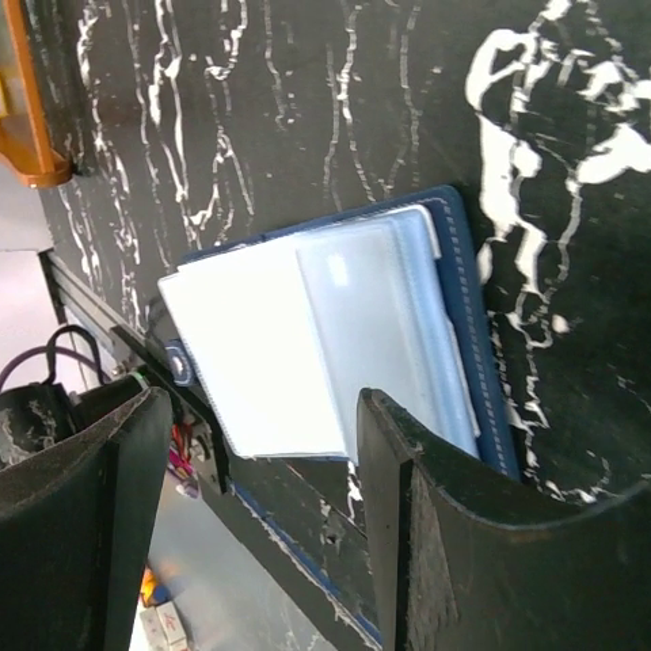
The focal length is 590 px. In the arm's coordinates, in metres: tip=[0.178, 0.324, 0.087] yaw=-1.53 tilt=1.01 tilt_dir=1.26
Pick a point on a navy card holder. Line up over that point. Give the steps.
Navy card holder: at (468, 312)
Where the gripper would land: (434, 326)
Offset right in the picture ≈ 0.007 m
Offset up in the picture ≈ 0.008 m
Picture right, in the arm's axes = (cos(yaw), sin(yaw)) = (cos(-1.53), sin(-1.53)) = (0.041, -0.999)
Picture up, in the arm's axes = (-sin(yaw), cos(yaw)) = (0.999, 0.041)
Move = offset right · picture right + offset up · picture up = 0.007 · (0.041, -0.999) + 0.008 · (0.999, 0.041) = (0.008, -0.007) m
New position = tip + move = (0.178, 0.324) + (0.008, -0.007) = (0.186, 0.317) m
Distance to move = √(0.008² + (-0.007)²) = 0.011 m
Lined up already (within 0.02 m)? 0.011 < 0.02, so yes
